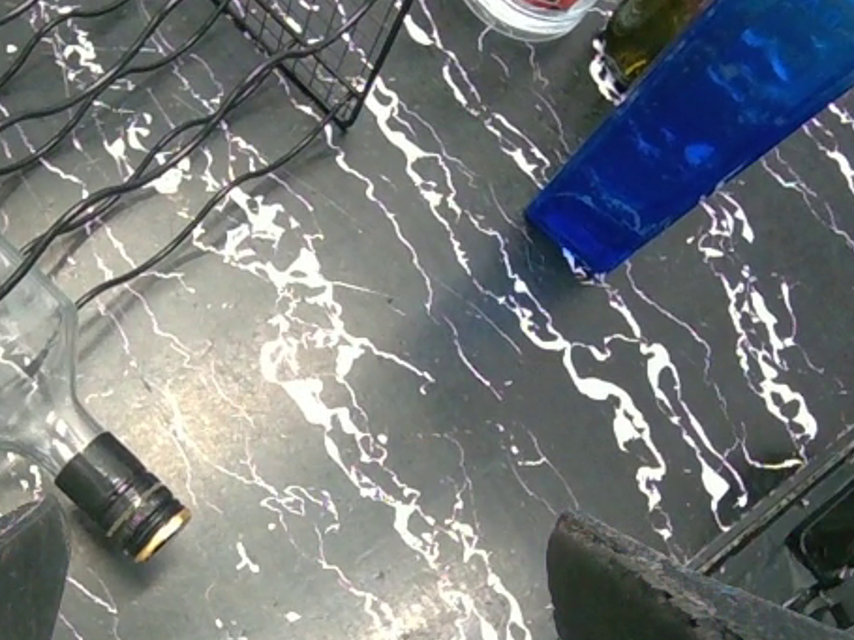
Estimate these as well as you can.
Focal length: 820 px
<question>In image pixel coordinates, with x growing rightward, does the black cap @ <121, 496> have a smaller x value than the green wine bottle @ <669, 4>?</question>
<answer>Yes.</answer>
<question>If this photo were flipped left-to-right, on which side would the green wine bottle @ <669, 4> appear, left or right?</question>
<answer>Left.</answer>
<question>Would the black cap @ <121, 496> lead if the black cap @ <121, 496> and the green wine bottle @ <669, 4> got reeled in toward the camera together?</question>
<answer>Yes.</answer>
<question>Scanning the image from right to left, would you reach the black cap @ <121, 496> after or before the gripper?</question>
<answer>After.</answer>
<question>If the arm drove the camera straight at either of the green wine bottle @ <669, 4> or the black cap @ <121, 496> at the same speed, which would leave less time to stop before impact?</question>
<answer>The black cap.</answer>
